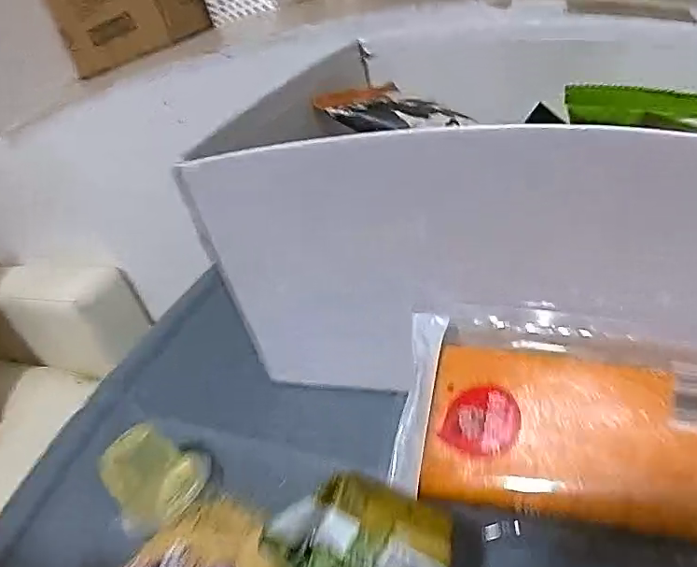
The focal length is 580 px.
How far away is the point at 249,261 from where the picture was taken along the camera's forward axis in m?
0.23

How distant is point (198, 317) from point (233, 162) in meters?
0.17

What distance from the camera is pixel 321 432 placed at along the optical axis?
0.24 meters

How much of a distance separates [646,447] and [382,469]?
10.4 cm

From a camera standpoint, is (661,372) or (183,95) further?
(183,95)

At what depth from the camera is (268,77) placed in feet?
1.64

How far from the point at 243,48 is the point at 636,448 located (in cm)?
46.3

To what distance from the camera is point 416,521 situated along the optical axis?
15.8cm

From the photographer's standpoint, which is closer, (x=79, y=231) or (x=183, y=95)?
(x=183, y=95)

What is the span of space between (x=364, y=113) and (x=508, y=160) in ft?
0.52

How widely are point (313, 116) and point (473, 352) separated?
0.17 m

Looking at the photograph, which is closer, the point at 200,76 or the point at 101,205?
the point at 200,76

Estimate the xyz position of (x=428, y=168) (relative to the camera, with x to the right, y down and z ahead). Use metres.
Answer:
(0.025, -0.037, 0.180)

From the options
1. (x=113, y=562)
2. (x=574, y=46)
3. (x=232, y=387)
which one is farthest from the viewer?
(x=574, y=46)

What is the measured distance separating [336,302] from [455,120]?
0.14m

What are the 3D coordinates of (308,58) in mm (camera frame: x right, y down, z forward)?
(-33, -198, 470)

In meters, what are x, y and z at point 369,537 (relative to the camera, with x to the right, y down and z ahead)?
(0.006, 0.072, 0.153)

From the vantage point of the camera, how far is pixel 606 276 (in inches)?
6.96

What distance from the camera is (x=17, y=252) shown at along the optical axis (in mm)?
916

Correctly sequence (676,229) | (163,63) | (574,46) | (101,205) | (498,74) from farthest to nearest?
(101,205) > (163,63) > (498,74) > (574,46) > (676,229)

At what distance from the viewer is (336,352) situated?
250 millimetres

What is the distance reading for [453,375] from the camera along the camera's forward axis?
19.7 centimetres

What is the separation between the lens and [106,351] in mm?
782
